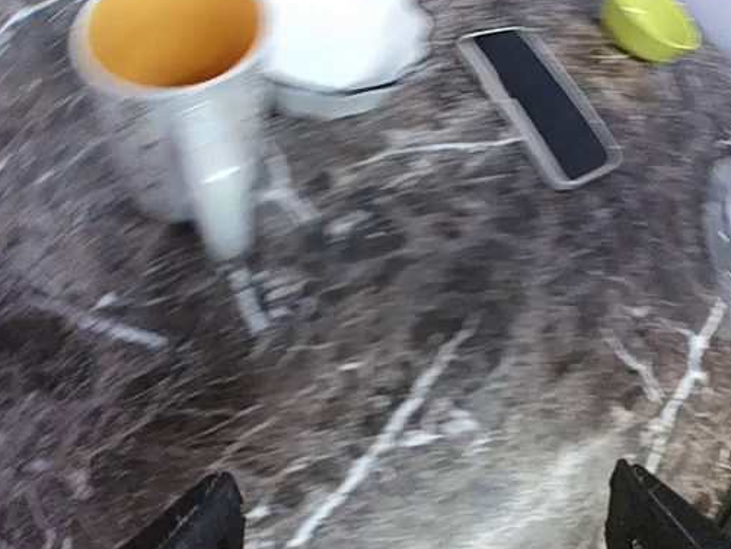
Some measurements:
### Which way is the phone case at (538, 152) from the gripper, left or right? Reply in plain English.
Relative to my fingers, the phone case at (538, 152) is on my right.

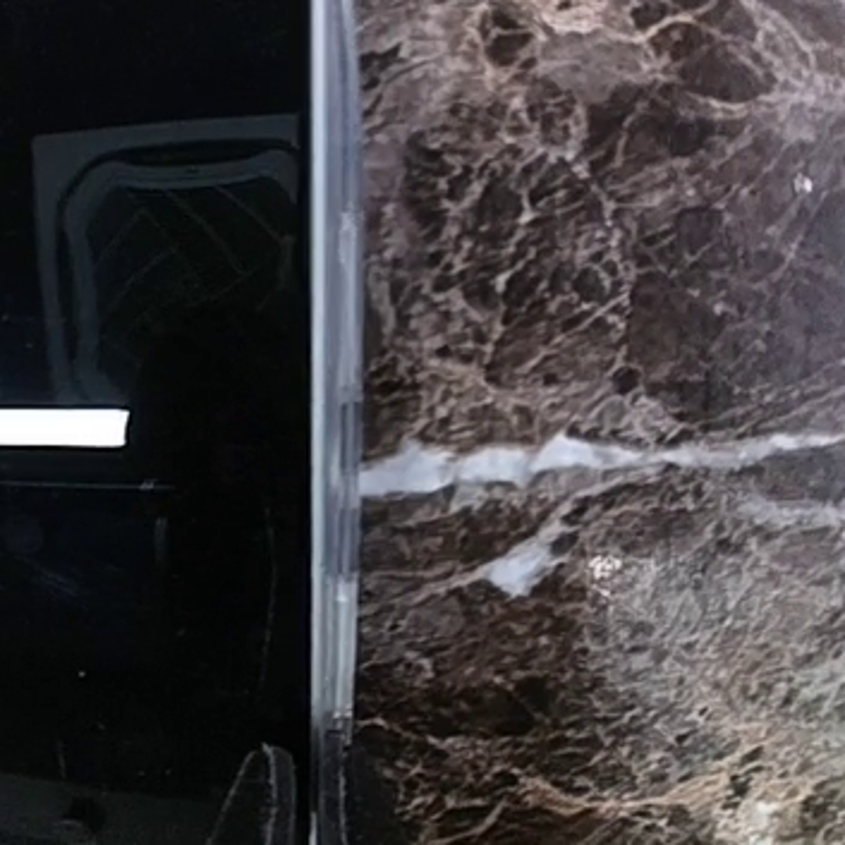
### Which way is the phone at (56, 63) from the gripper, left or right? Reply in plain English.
Relative to my fingers, the phone at (56, 63) is on my left.

